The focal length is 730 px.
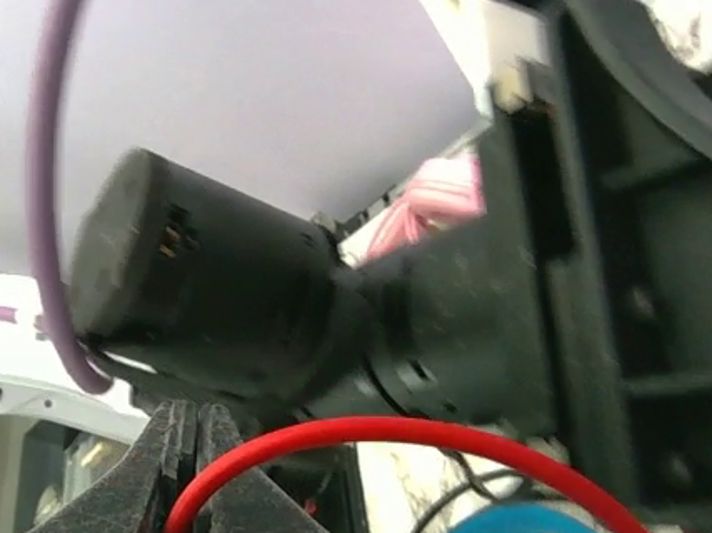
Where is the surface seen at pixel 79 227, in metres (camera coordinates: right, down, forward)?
(-0.310, -0.045, 0.778)

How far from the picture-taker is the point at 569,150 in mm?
146

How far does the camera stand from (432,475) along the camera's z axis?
23.00 inches

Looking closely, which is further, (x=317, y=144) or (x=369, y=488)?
(x=317, y=144)

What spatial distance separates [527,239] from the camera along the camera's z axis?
0.156 metres

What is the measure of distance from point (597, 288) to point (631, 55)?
0.139ft

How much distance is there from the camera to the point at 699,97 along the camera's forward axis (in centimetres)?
14.5

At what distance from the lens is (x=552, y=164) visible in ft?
0.538

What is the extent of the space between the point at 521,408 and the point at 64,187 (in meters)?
0.681

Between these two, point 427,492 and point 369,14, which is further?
point 369,14

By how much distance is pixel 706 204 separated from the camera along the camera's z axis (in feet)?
0.455

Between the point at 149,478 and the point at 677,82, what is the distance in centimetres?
11.7

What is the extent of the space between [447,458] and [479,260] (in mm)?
432

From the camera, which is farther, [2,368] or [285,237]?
[2,368]

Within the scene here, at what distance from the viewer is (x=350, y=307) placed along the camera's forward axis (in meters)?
0.202

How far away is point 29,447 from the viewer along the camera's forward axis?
2.361 metres

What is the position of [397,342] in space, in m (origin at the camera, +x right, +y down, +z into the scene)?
(0.010, 0.020, 0.198)
